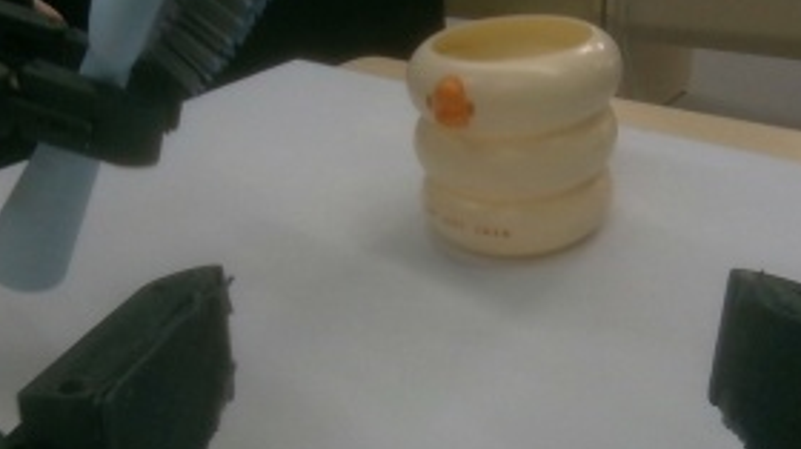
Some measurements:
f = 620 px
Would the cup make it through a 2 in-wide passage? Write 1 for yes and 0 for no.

0

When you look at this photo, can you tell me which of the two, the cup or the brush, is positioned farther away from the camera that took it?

the cup

